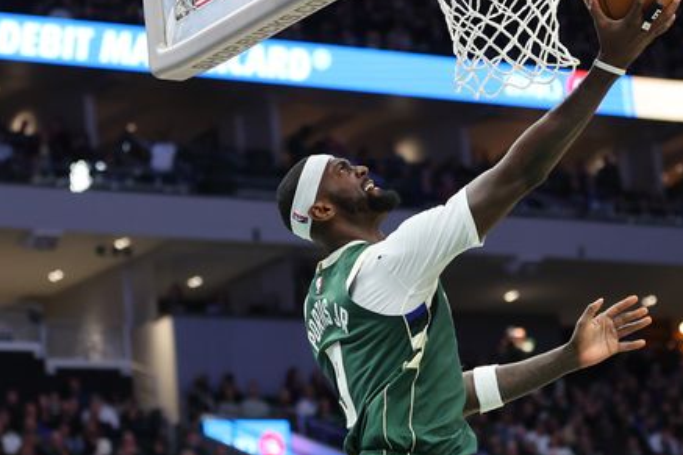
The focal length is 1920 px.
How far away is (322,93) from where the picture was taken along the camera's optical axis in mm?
28145

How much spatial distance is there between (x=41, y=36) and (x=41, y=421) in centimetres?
685

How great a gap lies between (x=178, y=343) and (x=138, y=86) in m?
4.04

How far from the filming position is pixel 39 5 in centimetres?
2547

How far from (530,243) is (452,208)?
2359 cm

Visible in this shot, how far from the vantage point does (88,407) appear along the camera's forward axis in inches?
851

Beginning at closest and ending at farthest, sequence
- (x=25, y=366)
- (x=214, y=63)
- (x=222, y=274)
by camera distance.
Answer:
(x=214, y=63)
(x=25, y=366)
(x=222, y=274)

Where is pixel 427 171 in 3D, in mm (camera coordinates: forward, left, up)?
(27794, -1241, 813)

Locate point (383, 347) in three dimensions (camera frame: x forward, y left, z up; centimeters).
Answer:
(482, -11, -30)

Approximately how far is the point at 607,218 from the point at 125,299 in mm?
7342

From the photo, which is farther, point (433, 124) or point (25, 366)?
point (433, 124)

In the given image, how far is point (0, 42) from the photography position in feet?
81.9

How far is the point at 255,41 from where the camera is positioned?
5.89 metres

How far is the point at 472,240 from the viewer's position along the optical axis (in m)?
4.63

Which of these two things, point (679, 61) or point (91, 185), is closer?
point (91, 185)

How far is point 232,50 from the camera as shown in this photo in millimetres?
5979

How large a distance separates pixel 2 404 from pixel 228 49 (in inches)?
630

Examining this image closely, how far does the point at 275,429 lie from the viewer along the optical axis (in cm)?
2340

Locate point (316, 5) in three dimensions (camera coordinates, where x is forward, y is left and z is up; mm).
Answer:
(5702, 73, 654)

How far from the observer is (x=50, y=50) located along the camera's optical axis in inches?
995

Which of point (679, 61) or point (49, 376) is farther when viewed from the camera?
point (679, 61)

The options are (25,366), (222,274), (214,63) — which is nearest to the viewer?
(214,63)

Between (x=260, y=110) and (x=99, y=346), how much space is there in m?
5.35
